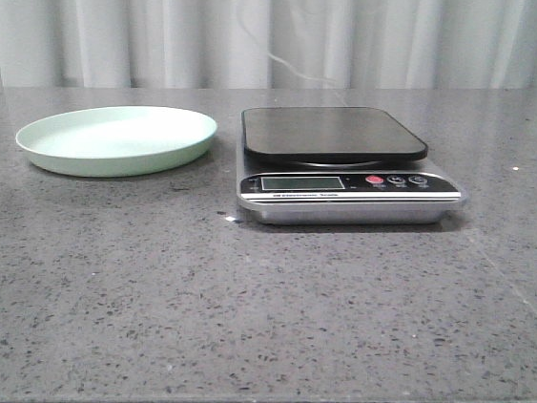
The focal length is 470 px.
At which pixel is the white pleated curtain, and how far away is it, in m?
(247, 35), 0.736 m
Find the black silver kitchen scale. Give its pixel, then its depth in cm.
(320, 177), 32.6 cm
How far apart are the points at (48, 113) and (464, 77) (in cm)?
72.1
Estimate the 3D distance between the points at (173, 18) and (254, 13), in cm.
12.5
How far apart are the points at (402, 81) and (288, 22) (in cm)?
21.6
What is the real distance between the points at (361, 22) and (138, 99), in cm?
40.4
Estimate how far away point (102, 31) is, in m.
0.735
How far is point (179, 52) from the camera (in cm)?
74.5
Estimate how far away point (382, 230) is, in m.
0.300
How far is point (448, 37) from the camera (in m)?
0.796
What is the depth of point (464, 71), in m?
0.814
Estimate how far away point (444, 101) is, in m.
0.832
